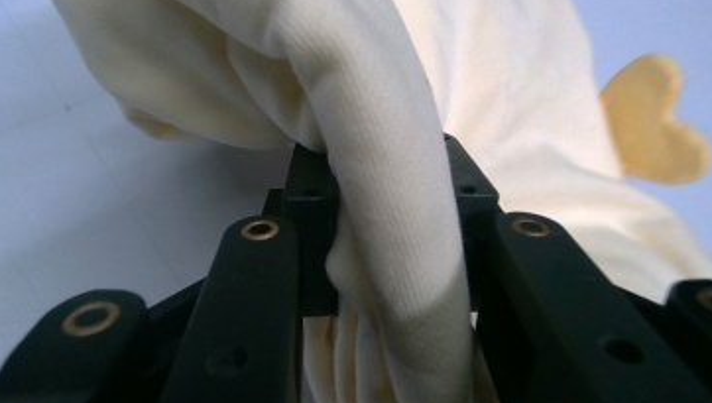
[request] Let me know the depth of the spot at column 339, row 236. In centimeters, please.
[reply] 8.6
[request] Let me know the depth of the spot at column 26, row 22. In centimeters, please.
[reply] 12.3
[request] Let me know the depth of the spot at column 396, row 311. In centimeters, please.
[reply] 7.5
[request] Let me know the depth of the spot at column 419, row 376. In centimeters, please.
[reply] 7.5
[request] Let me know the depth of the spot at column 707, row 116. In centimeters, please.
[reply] 23.2
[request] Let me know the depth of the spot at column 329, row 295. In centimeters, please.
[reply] 8.9
